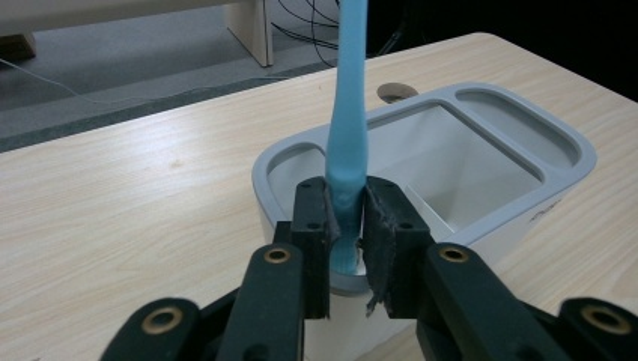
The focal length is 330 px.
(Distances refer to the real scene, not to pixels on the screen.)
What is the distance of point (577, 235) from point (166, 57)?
1.94 meters

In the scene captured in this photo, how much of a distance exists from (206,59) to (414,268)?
6.268 feet

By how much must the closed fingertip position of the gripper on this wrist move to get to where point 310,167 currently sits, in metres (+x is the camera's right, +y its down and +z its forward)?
(-0.013, -0.014, 0.038)

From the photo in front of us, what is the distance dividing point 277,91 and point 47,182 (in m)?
0.23

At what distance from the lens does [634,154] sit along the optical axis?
0.33 meters

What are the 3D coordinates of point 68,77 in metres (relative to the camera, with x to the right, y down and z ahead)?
(-1.221, -0.505, 1.577)

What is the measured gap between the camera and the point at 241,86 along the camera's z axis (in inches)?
62.55

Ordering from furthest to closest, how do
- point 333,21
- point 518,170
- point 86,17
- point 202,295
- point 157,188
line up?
point 333,21 > point 86,17 > point 157,188 > point 202,295 > point 518,170

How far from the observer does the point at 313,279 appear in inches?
3.08

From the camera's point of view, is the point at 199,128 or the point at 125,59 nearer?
the point at 199,128

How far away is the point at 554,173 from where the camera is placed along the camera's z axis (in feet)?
0.45

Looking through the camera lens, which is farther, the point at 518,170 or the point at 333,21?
the point at 333,21

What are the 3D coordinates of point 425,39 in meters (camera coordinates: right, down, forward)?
(0.430, -0.573, 1.320)

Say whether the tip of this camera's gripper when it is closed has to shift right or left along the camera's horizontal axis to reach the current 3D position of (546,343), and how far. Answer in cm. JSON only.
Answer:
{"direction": "right", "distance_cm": 2.4}

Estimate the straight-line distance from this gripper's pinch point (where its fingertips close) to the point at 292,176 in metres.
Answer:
0.04

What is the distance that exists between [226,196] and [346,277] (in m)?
0.20

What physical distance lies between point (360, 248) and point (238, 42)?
2.03 metres

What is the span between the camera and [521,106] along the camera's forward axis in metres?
0.17

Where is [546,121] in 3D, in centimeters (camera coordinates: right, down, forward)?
(11.4, -3.0, 16.2)

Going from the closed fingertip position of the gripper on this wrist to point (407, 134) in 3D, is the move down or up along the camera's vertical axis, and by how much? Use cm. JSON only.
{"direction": "up", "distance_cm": 3.4}

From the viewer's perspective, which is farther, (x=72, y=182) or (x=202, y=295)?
(x=72, y=182)

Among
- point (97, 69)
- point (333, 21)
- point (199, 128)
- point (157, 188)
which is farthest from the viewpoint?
point (333, 21)

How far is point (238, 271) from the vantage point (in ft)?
0.72

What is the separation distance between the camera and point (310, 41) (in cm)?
194.2

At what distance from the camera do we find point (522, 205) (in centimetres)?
12.3

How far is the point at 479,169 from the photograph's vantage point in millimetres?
178
